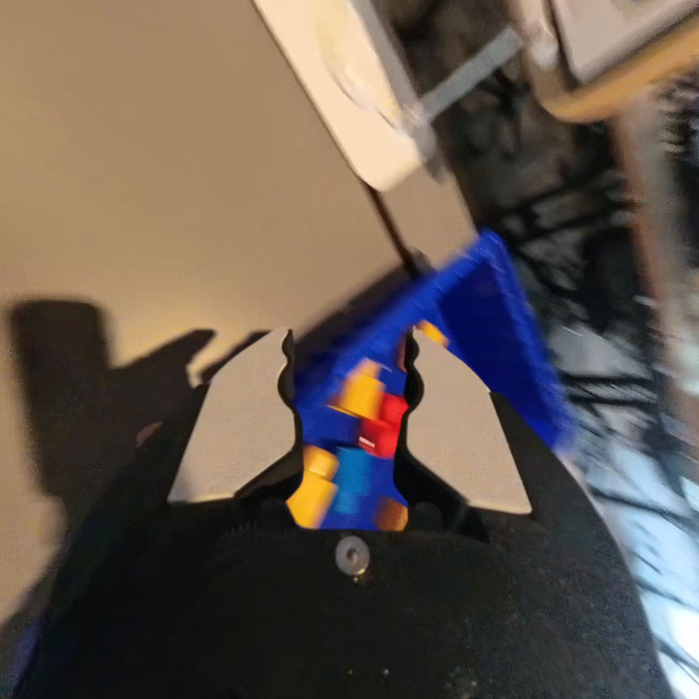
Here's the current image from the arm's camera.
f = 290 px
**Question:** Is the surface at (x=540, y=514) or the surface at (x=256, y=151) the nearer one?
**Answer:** surface at (x=540, y=514)

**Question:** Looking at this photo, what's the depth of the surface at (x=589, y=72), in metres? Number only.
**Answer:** 0.242

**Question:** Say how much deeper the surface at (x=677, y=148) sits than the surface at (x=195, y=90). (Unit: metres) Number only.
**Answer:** 1.408

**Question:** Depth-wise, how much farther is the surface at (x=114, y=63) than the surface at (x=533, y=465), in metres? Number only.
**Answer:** 0.140

